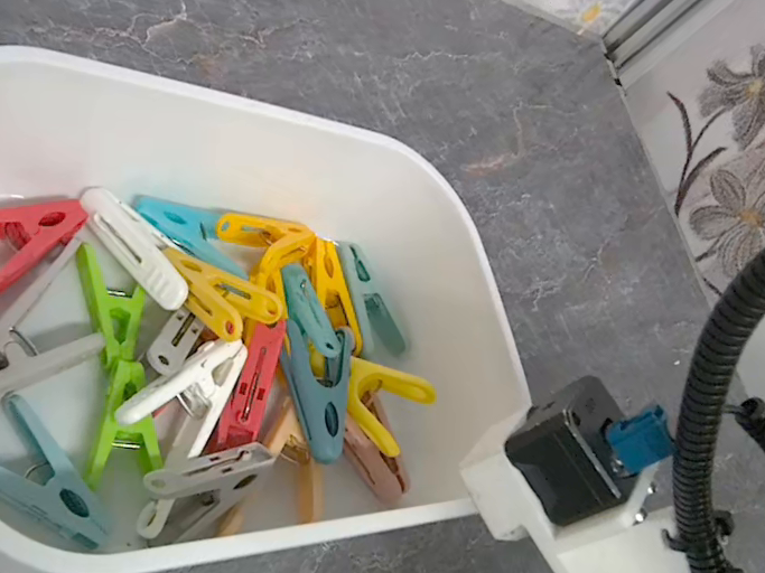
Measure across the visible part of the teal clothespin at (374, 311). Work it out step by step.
Actual span ≈ 5.8 cm
Edge pixels: (342, 242), (395, 355)
Apparent span = √((395 - 342)² + (355 - 242)²) = 125 px
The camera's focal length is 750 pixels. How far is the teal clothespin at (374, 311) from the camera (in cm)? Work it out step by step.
Depth = focal length × actual span / apparent span = 750 × 5.8 / 125 = 34.8 cm
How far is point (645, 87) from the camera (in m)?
0.764
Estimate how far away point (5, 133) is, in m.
0.262
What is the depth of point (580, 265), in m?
0.533
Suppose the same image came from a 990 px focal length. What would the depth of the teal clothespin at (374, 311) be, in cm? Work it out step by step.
Depth = focal length × actual span / apparent span = 990 × 5.8 / 125 = 45.9 cm
